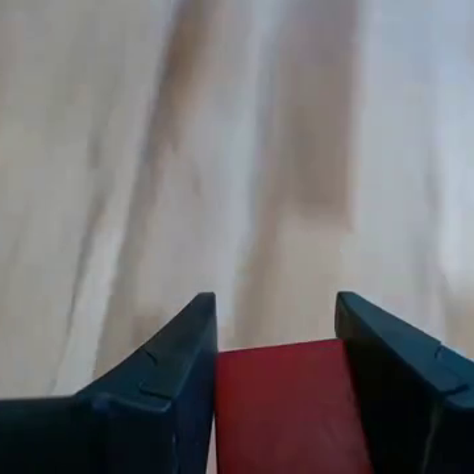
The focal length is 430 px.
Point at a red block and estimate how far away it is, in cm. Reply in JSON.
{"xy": [277, 403], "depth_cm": 7.9}
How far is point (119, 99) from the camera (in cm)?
16.4
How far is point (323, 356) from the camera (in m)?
0.086
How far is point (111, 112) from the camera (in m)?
0.162
